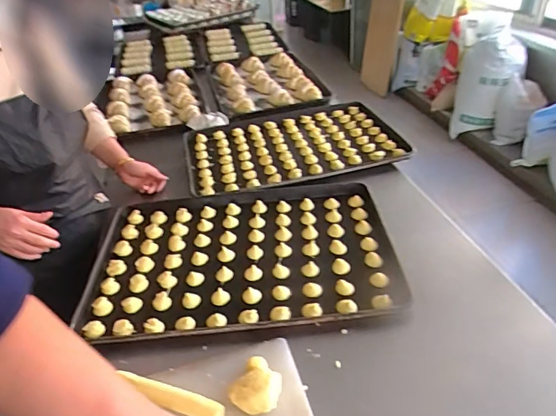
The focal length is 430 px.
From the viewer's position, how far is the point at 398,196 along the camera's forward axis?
3.737ft

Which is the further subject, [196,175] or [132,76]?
[132,76]

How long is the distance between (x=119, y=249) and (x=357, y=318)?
52.6cm

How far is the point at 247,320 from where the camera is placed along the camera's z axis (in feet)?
2.47

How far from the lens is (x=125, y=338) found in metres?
0.74

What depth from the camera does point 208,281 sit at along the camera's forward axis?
0.85 m

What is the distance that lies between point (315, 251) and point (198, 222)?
11.13 inches

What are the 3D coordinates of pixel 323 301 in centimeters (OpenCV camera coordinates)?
(8.3, 17.1, 78.8)

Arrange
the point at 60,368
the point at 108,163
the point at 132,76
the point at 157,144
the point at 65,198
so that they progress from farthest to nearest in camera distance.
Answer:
the point at 132,76, the point at 157,144, the point at 108,163, the point at 65,198, the point at 60,368

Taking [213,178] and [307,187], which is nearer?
[307,187]

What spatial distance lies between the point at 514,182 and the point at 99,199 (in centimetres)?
239.9

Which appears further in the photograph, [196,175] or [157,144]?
[157,144]

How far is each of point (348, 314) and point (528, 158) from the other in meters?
2.22

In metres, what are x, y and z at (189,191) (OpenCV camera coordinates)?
(-0.227, -0.043, 1.113)

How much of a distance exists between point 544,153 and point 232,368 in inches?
93.51

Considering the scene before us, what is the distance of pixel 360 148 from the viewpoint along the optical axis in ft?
4.06

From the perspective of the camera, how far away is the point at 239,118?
1.45 m

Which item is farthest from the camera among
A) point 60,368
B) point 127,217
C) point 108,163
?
point 108,163

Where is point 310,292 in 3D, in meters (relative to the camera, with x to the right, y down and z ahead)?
(0.060, 0.157, 0.810)

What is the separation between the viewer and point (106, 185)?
1223mm

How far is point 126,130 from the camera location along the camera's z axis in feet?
4.89

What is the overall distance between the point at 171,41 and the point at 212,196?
4.769 ft

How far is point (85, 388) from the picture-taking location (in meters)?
0.37
